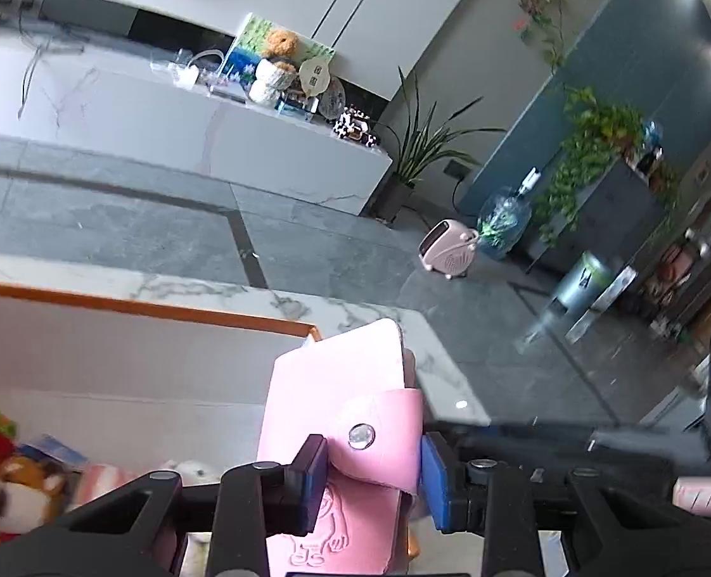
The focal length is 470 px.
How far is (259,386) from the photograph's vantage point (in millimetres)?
437

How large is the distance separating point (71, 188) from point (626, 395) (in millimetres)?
2776

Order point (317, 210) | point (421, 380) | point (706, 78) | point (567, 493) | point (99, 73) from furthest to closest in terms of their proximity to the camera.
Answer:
1. point (706, 78)
2. point (317, 210)
3. point (99, 73)
4. point (421, 380)
5. point (567, 493)

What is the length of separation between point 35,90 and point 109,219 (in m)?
0.554

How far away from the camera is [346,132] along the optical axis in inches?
72.48

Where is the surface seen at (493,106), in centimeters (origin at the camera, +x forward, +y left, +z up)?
(225.7, -69.7, 95.7)

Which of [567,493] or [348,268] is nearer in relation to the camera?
[567,493]

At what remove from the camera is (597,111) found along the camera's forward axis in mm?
2328

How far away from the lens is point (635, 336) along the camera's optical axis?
3.503 meters

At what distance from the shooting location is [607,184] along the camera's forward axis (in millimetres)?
2526

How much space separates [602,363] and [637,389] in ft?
1.289

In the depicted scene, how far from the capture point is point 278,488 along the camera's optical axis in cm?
10.0

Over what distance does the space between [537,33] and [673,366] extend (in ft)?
10.827

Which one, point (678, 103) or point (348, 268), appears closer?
point (348, 268)

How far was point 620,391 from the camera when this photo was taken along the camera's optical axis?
2.310 meters

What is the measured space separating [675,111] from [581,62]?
44.54 inches

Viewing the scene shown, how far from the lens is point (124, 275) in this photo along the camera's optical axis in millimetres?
499

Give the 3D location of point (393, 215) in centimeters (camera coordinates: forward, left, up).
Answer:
(219.3, -17.6, 34.4)

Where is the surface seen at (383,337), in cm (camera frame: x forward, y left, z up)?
(17.0, -1.0, -1.7)

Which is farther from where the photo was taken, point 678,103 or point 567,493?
point 678,103

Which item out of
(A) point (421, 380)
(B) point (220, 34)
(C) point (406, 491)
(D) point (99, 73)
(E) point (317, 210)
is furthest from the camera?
(E) point (317, 210)

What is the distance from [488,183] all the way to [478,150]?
238 mm

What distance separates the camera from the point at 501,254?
2716 mm
